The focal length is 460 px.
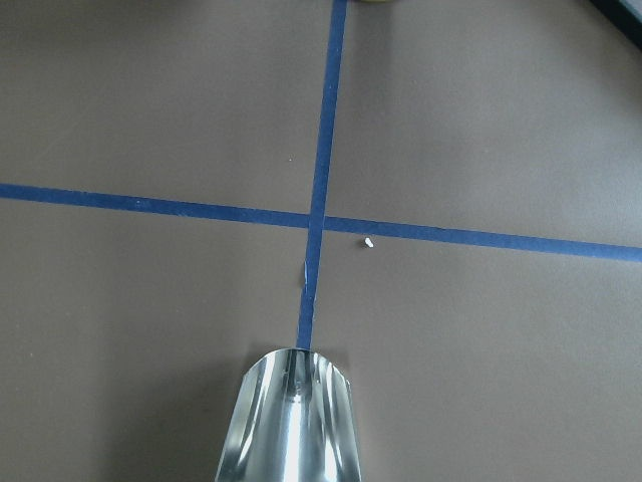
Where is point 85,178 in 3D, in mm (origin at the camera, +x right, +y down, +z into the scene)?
(-161, -42, 316)

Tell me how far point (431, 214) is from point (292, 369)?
0.472 feet

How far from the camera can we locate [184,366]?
32.1cm

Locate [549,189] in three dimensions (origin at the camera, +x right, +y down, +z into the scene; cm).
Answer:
(16.2, -3.6, 33.1)

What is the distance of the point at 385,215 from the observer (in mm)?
326

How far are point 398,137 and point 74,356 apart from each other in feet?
0.89

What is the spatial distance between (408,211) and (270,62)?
141mm

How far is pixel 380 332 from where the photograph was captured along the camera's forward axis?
0.33 meters

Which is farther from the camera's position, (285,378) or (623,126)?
(623,126)

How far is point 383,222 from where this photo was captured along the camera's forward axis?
12.82 inches

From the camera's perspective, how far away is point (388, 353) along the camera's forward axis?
1.073ft

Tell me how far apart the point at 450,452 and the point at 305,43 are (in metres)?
0.30

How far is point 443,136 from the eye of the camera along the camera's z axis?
327mm

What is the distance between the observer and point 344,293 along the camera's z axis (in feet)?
1.07

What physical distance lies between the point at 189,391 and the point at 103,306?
0.270 feet

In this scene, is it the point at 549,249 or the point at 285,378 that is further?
the point at 549,249

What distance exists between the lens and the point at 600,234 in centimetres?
33.3

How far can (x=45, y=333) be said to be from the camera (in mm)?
316

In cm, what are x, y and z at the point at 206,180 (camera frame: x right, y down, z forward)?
(-8.0, -4.1, 32.0)

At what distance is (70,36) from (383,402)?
0.33 m
